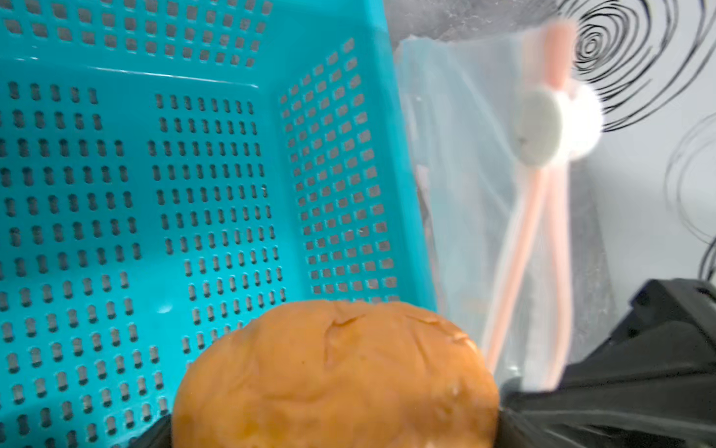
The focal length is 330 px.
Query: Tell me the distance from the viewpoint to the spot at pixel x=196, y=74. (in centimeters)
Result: 22.8 centimetres
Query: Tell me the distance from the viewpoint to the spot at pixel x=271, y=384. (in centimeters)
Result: 7.2 centimetres
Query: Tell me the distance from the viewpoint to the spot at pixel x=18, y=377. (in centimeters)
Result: 15.2 centimetres
